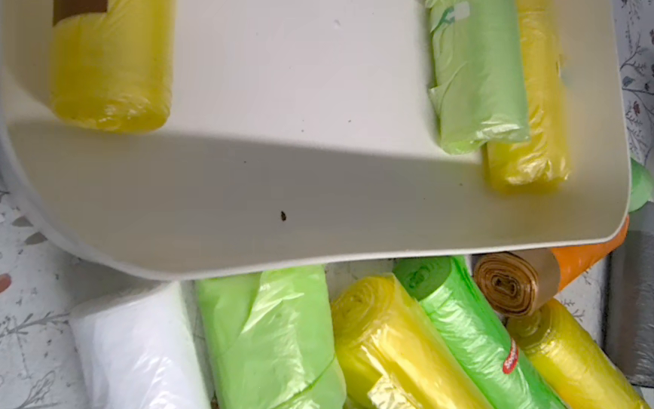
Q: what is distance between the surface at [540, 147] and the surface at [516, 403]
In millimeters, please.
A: 150mm
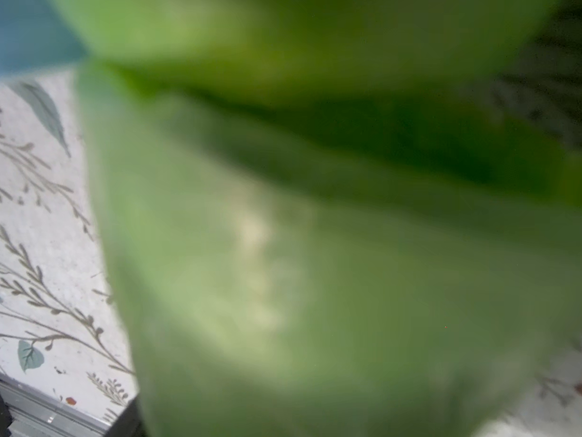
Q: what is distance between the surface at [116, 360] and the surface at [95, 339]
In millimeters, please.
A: 12mm
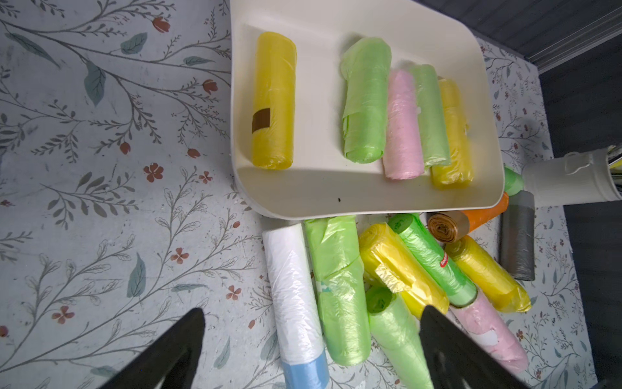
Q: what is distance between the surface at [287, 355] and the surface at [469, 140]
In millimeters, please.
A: 365mm
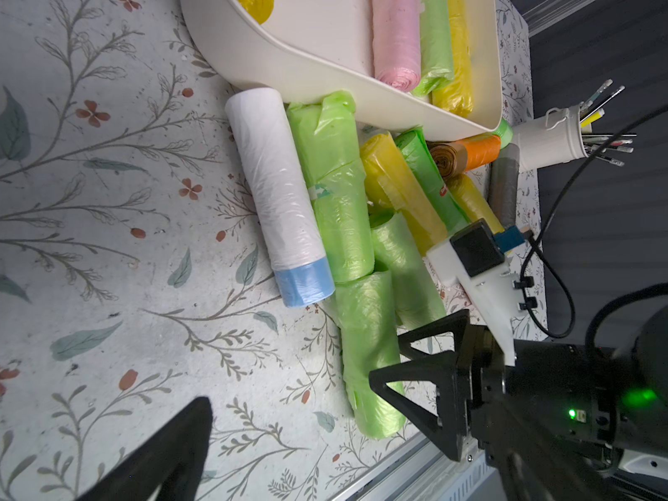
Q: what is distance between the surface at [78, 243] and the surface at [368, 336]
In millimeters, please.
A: 205mm
